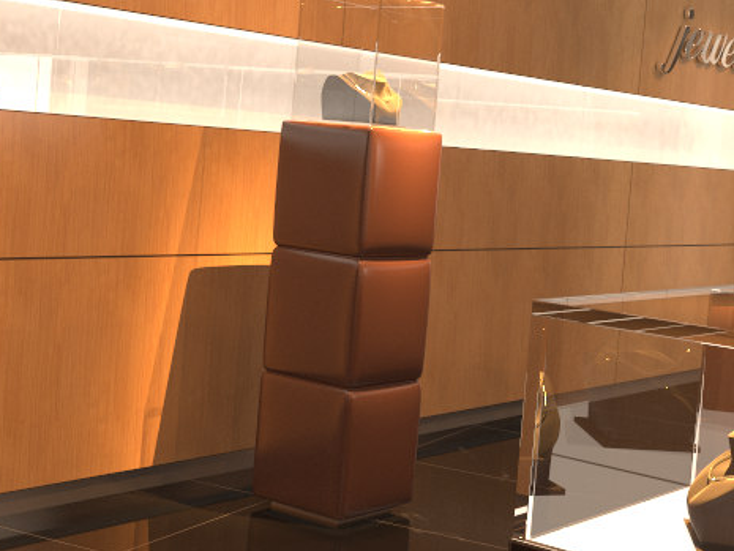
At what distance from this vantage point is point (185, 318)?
5628mm

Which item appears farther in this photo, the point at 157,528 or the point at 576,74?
the point at 576,74

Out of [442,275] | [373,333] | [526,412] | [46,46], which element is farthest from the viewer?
[442,275]

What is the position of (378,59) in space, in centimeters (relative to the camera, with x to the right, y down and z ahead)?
(4, -80, 514)

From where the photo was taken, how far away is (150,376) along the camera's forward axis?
18.1ft

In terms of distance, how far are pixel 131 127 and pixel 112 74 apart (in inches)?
8.5

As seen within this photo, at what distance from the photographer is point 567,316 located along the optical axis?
2.13m

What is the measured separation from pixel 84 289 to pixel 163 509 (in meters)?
0.89

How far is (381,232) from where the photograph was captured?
5216 mm

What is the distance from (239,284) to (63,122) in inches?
45.1

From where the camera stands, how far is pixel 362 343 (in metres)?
5.22

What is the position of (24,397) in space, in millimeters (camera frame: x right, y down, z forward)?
(-1214, 427, 5062)

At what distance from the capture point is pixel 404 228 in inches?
210

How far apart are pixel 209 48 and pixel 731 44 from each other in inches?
191

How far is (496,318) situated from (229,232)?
2094 millimetres

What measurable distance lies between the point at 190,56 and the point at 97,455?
1568 mm

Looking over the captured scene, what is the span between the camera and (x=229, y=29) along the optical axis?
18.4 ft

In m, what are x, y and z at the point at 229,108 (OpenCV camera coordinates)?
(-0.56, -0.68, 5.67)

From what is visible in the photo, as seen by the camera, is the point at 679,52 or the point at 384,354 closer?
the point at 384,354

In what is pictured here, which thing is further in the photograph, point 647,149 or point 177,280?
point 647,149

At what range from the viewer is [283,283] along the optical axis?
540cm

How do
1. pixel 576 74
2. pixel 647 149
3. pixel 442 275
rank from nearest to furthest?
pixel 442 275
pixel 576 74
pixel 647 149

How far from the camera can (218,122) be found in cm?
563
